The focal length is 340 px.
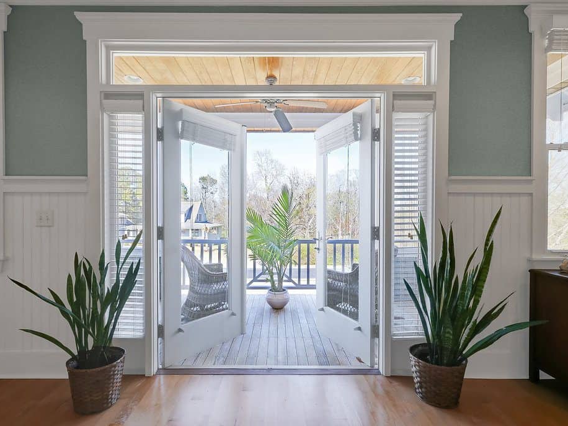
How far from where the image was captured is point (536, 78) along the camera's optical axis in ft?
8.23

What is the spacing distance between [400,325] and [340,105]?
262 centimetres

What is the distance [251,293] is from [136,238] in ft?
10.3

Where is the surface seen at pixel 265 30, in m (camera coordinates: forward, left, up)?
(2.44, 0.13, 1.31)

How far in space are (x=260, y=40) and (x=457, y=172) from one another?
5.63ft

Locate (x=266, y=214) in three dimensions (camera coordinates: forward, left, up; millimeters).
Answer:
(5899, 309, -22)

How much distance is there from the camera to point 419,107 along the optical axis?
2.49 m

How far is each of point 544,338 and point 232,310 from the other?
8.05 ft

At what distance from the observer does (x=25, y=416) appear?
199cm

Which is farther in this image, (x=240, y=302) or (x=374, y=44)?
(x=240, y=302)

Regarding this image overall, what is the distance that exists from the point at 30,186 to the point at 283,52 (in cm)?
208

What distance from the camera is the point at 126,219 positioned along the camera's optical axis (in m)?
2.49

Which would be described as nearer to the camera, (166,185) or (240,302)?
(166,185)

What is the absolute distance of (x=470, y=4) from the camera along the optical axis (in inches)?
98.0

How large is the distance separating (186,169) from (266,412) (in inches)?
74.7

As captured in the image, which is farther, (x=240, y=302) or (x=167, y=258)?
(x=240, y=302)

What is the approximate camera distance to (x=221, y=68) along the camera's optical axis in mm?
2658

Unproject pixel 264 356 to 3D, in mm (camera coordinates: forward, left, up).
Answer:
(2902, 168, -1215)

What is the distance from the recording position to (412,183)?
2.55 meters

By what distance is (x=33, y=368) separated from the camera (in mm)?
2434

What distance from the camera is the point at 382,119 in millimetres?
2563
